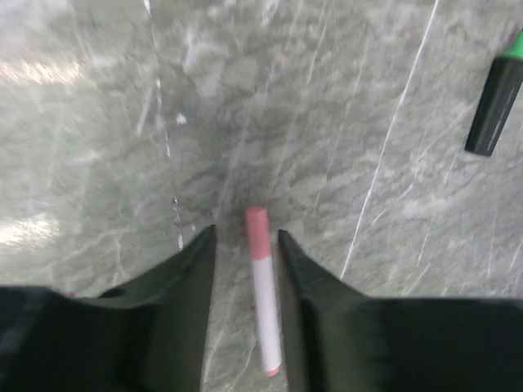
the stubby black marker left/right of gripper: Right
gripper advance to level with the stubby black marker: 143 millimeters
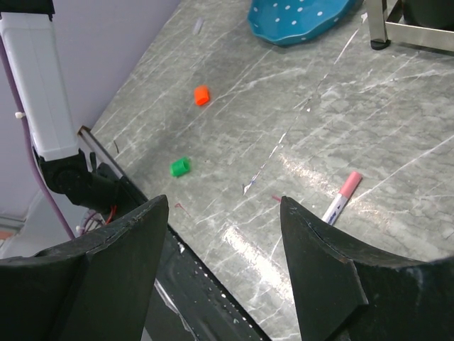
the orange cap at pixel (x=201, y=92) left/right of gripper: Left
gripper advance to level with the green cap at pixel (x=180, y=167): 214 millimeters
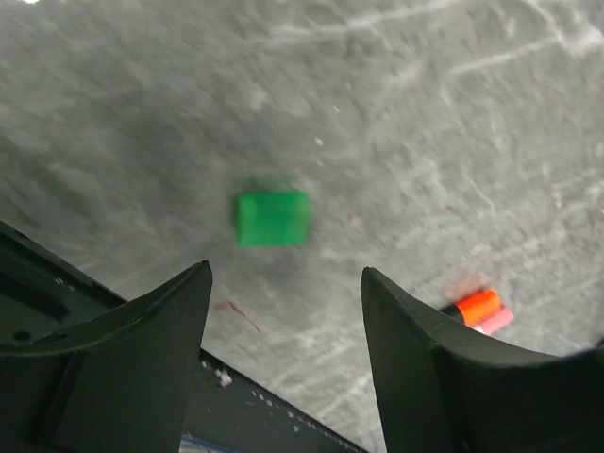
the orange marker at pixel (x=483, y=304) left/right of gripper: Right
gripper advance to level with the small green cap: 26 millimeters
